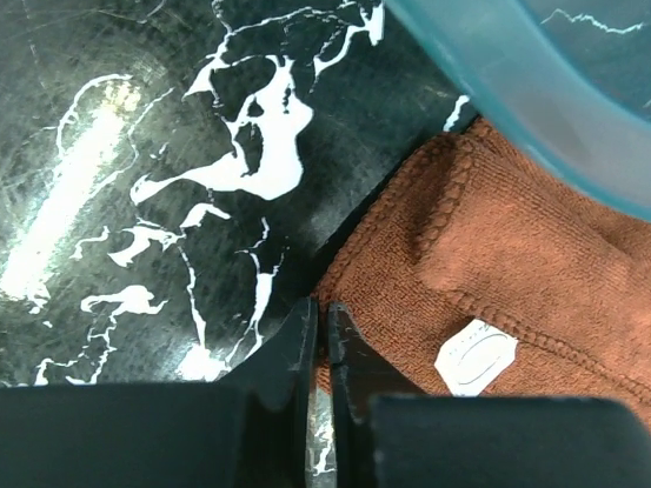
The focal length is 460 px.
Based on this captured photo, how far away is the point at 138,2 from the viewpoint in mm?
119

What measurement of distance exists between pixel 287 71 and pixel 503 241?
0.08 metres

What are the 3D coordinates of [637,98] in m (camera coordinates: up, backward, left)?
(0.050, -0.156, -0.107)

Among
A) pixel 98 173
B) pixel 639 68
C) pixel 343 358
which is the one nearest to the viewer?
pixel 343 358

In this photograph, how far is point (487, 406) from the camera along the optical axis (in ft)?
0.11

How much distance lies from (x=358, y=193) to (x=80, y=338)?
0.318ft

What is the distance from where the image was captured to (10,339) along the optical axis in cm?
13.6

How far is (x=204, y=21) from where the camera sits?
0.403ft

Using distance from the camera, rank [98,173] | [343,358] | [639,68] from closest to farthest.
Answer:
[343,358]
[98,173]
[639,68]

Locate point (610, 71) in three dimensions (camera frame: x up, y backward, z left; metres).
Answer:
(0.057, -0.150, -0.094)

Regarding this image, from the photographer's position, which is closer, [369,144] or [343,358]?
[343,358]

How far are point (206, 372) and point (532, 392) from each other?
0.398 feet

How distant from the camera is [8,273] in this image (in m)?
0.13

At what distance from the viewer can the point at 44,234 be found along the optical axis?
13.0 cm

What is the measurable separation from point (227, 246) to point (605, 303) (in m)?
0.13

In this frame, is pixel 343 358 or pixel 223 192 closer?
pixel 343 358

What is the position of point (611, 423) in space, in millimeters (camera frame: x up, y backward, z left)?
(-13, -32, -20)

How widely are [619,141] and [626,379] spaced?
144 mm

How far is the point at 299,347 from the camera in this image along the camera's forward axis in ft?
0.34

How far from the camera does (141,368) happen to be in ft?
0.48

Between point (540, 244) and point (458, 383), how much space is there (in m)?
0.06

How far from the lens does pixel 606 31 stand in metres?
0.15

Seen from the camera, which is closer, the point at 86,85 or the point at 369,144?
the point at 86,85
